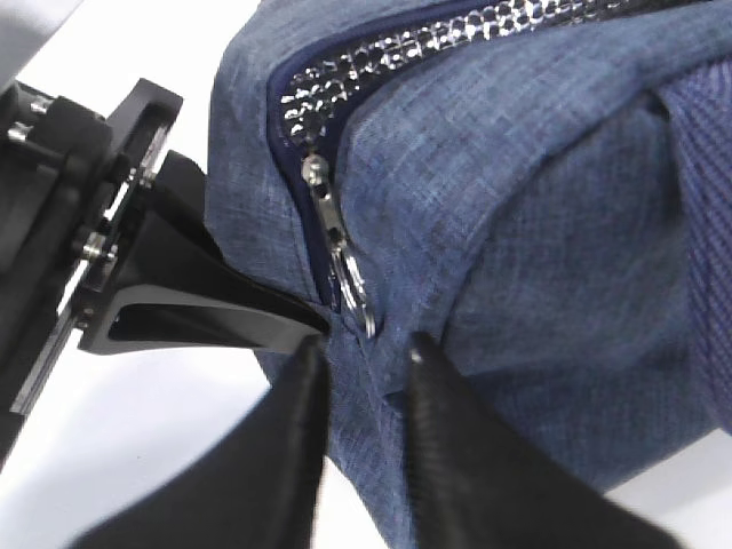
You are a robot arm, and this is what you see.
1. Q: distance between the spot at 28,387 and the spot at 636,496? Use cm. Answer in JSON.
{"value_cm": 23.8}
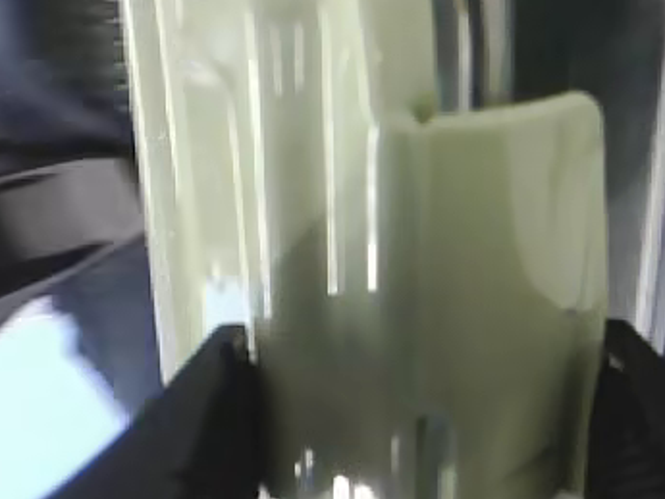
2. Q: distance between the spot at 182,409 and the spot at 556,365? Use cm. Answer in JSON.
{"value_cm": 3.8}
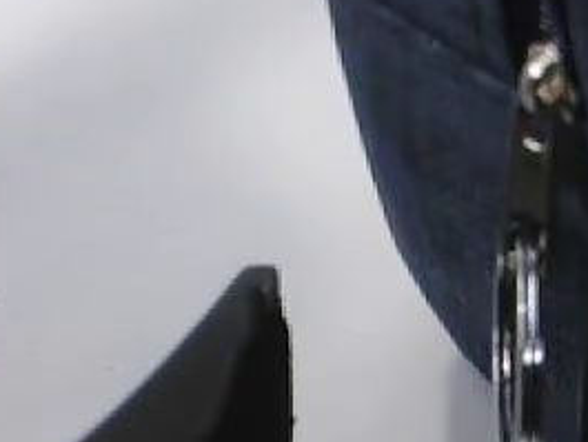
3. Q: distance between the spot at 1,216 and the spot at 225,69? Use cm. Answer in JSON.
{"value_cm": 5.7}
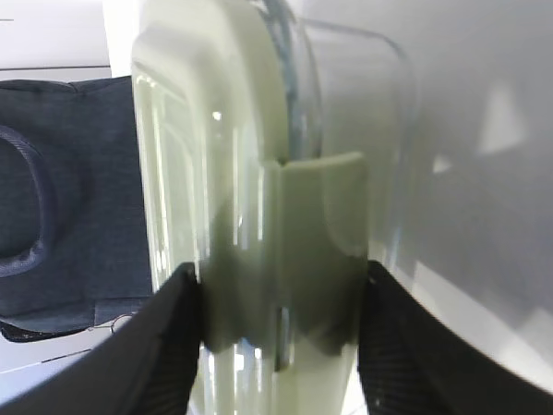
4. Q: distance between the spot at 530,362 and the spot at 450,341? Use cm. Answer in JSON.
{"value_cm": 3.5}
